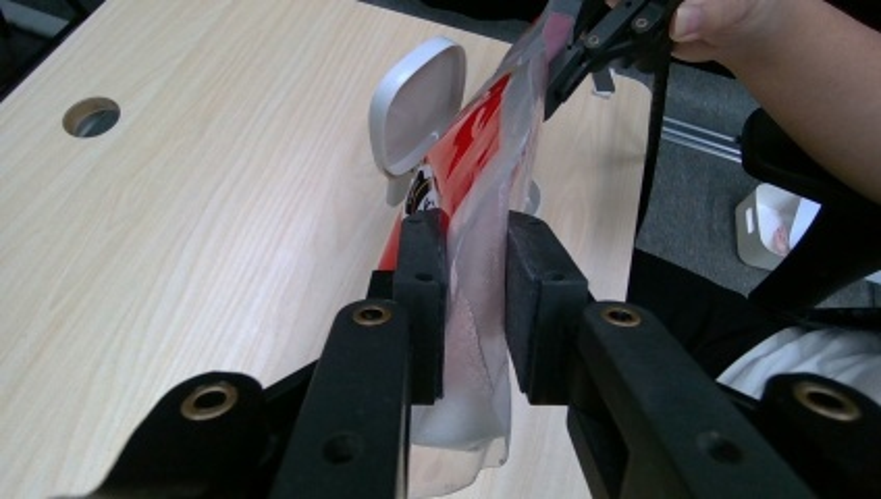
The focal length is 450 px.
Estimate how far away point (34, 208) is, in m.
0.377
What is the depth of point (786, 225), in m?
1.087
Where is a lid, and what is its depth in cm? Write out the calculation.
Location: (420, 90)
Endpoints: (376, 164), (454, 41)
Apparent size = √((454 − 376)² + (164 − 41)²) = 146 px
True size ≈ 8.0 cm
Distance = focal length × true size ÷ apparent size = 450 × 8.0 ÷ 146 = 24.7 cm
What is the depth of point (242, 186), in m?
0.401
